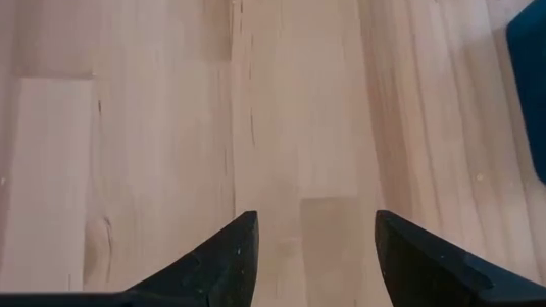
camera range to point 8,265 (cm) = 19.1
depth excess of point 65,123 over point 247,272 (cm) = 13.0
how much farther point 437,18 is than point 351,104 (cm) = 4.1
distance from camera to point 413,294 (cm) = 7.7
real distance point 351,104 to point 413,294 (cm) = 20.2
